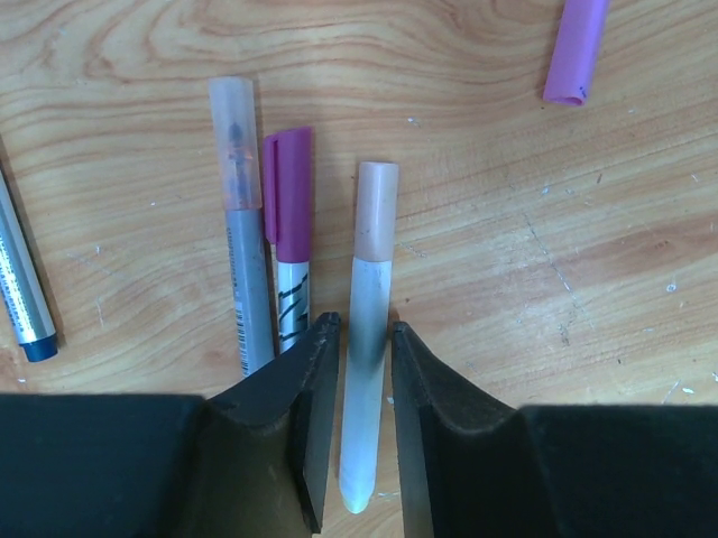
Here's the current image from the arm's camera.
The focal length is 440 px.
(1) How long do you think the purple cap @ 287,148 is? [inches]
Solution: 1.6 inches
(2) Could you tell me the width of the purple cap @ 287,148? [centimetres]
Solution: 1.4 centimetres
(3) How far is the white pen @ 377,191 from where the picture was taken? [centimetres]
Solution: 13.5 centimetres
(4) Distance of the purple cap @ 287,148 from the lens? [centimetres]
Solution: 13.1 centimetres
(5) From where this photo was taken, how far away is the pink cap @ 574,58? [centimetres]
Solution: 12.5 centimetres
